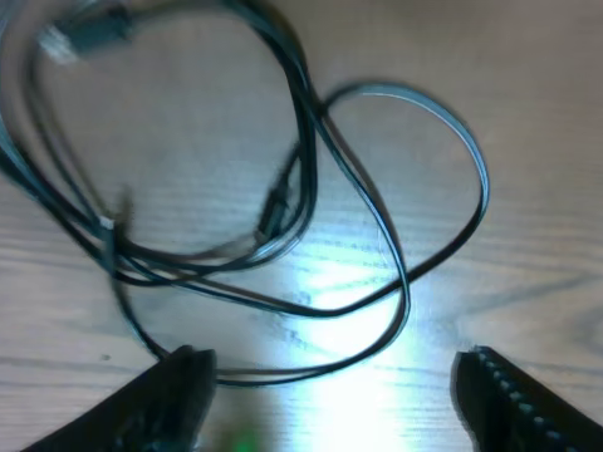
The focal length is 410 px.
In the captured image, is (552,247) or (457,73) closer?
(457,73)

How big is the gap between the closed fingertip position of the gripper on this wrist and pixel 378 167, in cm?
15.4

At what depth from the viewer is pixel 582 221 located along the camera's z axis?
0.771ft

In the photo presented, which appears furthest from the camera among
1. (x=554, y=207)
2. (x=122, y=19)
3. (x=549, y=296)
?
(x=549, y=296)

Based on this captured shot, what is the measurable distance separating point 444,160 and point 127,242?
0.191m

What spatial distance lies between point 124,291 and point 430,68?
223 millimetres

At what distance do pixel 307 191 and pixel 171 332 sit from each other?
0.428 ft

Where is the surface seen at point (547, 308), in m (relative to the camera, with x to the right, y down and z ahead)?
(0.164, 0.055, 0.257)

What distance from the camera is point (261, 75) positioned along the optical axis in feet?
0.702

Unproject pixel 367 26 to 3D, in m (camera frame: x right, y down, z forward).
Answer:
(0.034, -0.101, 0.203)

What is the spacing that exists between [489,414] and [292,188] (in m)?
0.170

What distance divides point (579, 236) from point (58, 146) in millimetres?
308

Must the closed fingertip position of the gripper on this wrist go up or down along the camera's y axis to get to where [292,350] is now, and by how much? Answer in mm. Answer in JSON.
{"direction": "down", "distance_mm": 50}

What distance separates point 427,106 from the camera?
0.707 ft

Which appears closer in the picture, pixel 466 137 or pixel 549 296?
pixel 466 137

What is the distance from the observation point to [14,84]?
0.725 feet

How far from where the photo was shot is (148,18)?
0.678 feet

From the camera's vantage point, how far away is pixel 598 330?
0.262 m

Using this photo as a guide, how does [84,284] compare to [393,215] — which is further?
[84,284]

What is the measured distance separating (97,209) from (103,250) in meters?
0.026

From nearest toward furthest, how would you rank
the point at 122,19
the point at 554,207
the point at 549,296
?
1. the point at 122,19
2. the point at 554,207
3. the point at 549,296

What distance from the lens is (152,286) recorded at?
0.856 feet

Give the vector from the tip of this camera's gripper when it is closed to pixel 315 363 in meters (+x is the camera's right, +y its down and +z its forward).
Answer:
(0.003, 0.060, 0.184)

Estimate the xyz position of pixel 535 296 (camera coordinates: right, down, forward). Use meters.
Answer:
(0.154, 0.047, 0.254)

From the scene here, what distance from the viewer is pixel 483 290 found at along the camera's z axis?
254mm

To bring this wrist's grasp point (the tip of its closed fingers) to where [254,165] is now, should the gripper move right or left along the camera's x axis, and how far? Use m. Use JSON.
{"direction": "left", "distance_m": 0.033}

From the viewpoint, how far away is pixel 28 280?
262 mm
